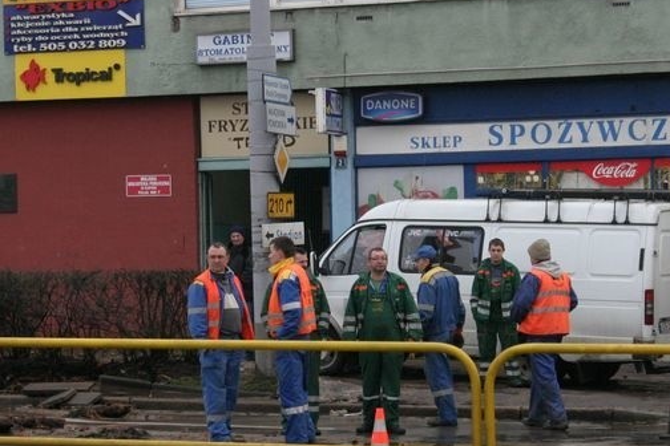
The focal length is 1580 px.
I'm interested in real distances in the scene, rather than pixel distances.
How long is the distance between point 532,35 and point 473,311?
666cm

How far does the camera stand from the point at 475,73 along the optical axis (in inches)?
942

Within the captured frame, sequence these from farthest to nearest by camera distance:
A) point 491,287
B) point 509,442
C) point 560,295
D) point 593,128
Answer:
1. point 593,128
2. point 491,287
3. point 560,295
4. point 509,442

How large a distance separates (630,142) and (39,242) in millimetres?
9825

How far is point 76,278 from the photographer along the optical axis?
20336 millimetres

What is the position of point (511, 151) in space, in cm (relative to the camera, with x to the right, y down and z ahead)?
(269, -108, 2415)

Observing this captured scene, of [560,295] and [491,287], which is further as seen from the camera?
[491,287]

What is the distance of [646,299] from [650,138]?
15.8 ft

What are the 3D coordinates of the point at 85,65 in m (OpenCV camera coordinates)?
(-4.03, -2.54, 25.59)

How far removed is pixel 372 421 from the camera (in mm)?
14950

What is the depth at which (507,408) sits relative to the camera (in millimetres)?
15551

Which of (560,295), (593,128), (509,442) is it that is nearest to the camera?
(509,442)

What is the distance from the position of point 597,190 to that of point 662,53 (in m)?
4.07

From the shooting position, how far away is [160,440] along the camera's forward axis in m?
9.38

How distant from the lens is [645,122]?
76.6ft

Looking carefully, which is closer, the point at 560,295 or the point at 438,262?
the point at 560,295

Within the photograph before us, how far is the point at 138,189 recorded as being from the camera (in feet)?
84.3

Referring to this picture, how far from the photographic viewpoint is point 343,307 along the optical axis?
20.5 m

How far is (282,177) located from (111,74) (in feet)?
23.3

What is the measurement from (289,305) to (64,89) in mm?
12528

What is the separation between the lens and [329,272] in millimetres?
20943

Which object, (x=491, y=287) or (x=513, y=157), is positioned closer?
(x=491, y=287)

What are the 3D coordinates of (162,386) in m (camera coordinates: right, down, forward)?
(-2.06, 1.97, 18.88)
